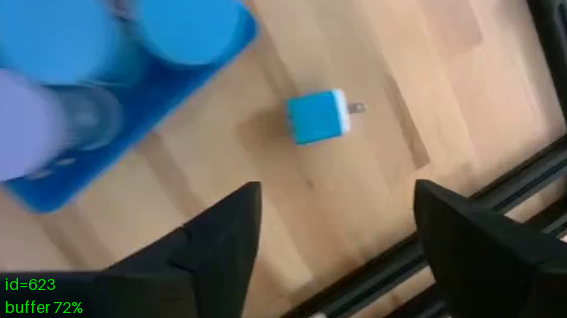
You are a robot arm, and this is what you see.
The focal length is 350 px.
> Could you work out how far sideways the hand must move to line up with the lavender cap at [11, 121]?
Left by 0.132 m
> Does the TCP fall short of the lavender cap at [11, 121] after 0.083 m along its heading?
No
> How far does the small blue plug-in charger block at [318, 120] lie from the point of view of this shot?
0.246 m
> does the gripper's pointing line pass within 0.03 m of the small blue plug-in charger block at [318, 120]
Yes
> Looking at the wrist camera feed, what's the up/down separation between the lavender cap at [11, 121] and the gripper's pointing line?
Up by 0.014 m
